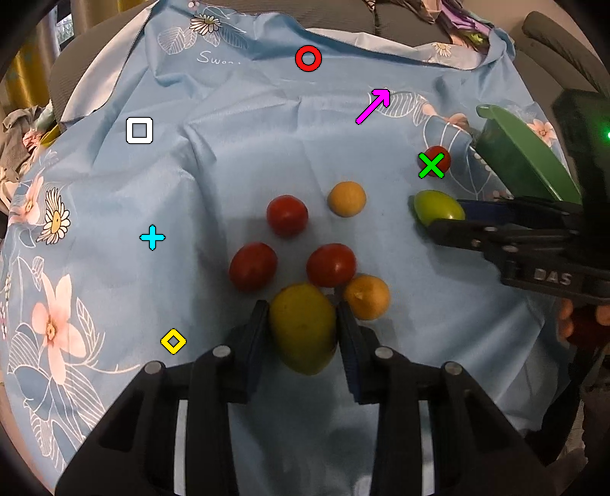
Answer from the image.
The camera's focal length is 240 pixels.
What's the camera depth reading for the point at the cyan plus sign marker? ~13.1 cm.
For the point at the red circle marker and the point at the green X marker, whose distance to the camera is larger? The point at the red circle marker.
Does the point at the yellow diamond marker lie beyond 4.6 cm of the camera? Yes.
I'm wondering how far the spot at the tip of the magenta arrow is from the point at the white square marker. ~33.8 cm.
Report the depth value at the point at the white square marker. ~15.4 cm.
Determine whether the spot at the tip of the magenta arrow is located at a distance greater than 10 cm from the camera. Yes.
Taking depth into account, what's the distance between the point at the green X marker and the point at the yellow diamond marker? ~25.2 cm.
